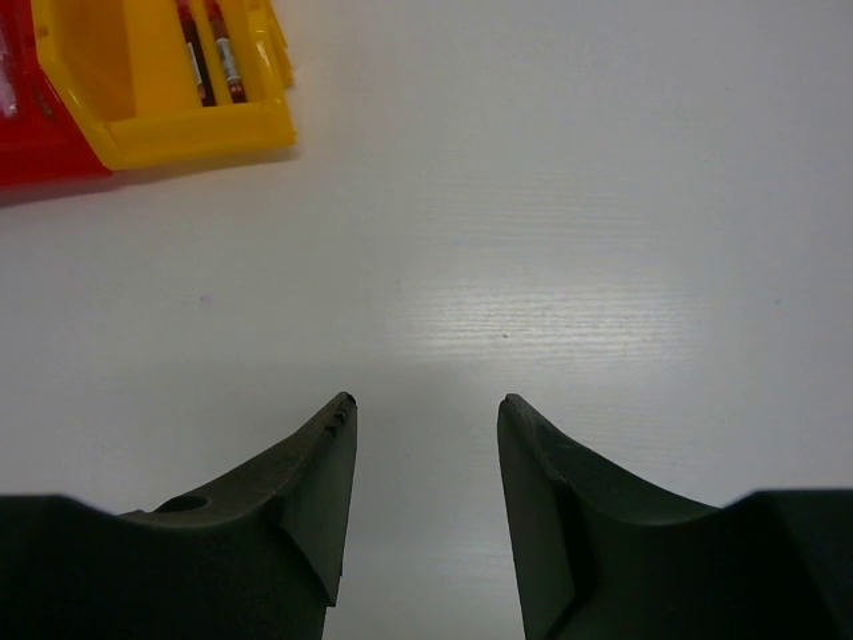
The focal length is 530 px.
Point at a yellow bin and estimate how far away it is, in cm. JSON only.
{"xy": [113, 56], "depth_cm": 32.4}
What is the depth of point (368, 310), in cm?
33.7
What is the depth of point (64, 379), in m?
0.33
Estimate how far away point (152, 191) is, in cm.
34.3
